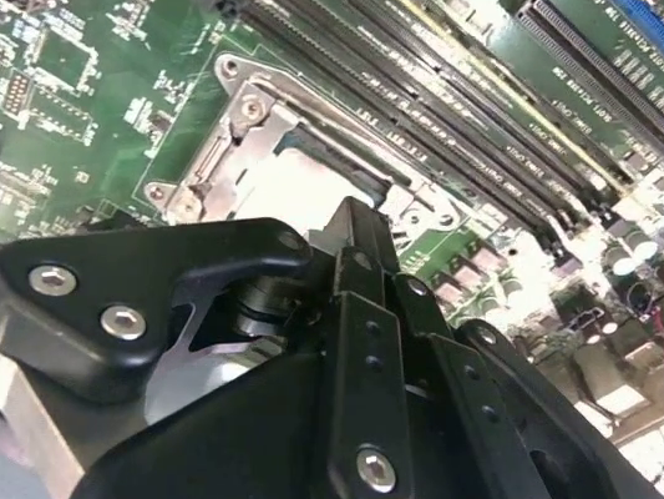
the surface at (171,265) z-depth (mm) ... 86
depth at the surface at (254,246) (mm) ... 103
the surface at (133,488) or the surface at (480,337) in front ... surface at (133,488)
